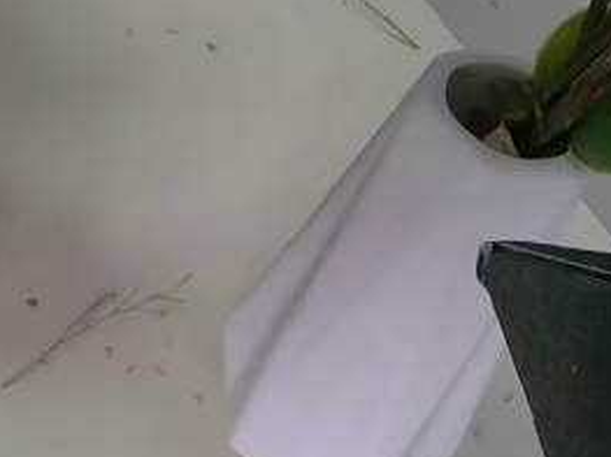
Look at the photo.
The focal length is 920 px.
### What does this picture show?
A white faceted vase holding stems and green leaves is on a pale surface scattered with dry plant bits, with a dark pointed gripper part at the right edge.

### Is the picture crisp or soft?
It is rather soft and slightly blurry, with little fine detail.

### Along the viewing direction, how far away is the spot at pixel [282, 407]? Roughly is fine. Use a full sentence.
The depth of the spot at pixel [282, 407] is 28 cm.

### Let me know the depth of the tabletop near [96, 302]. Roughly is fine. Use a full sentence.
The estimated depth of the tabletop near [96, 302] from the camera is 32 cm.

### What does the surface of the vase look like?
It is smooth with long, angled folds or facets running along its sides.

